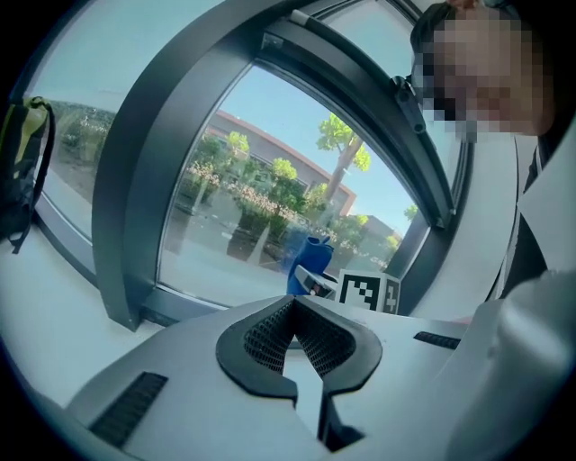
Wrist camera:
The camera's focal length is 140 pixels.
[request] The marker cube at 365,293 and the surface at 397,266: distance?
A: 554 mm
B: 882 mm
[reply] A
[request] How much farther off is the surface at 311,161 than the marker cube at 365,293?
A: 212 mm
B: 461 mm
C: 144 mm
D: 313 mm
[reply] C
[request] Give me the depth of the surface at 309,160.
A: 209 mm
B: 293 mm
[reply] B
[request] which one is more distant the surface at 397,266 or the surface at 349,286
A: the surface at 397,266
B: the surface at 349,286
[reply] A
